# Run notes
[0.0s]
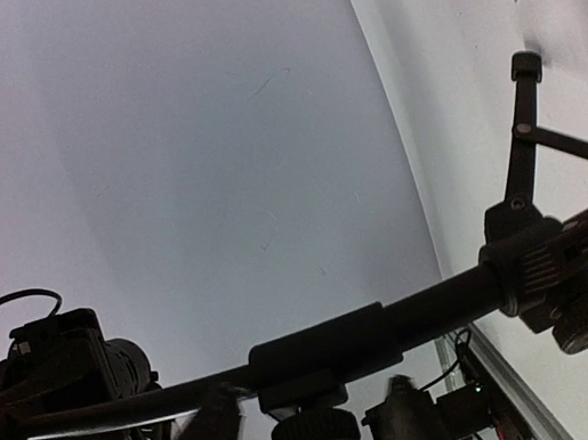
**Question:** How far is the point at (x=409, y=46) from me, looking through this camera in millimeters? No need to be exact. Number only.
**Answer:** 340

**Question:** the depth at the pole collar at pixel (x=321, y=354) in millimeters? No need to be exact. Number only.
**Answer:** 99

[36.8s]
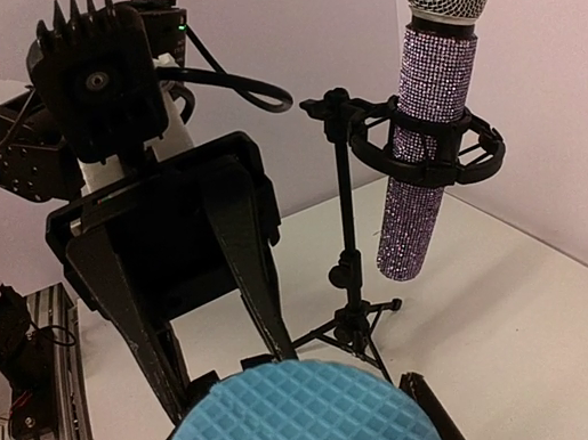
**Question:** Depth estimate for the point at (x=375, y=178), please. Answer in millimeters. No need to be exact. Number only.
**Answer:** 830

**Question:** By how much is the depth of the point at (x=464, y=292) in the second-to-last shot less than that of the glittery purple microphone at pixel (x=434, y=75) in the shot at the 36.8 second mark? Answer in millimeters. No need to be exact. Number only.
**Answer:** 91

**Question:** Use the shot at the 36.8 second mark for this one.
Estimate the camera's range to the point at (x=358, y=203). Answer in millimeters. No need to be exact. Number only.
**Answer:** 750

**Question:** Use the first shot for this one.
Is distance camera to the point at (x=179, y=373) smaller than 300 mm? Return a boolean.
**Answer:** False

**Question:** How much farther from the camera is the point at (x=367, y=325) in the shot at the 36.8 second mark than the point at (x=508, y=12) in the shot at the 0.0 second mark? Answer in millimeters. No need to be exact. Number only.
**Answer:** 238

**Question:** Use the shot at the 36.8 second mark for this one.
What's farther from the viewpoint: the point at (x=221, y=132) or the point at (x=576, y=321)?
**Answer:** point at (x=221, y=132)

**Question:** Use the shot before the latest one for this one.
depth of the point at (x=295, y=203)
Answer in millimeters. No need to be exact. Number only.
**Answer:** 544

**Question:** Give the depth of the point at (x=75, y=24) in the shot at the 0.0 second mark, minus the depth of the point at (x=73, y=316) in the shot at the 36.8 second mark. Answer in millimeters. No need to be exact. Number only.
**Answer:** -91

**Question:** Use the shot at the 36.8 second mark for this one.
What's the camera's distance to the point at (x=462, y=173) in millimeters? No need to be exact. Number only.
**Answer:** 195

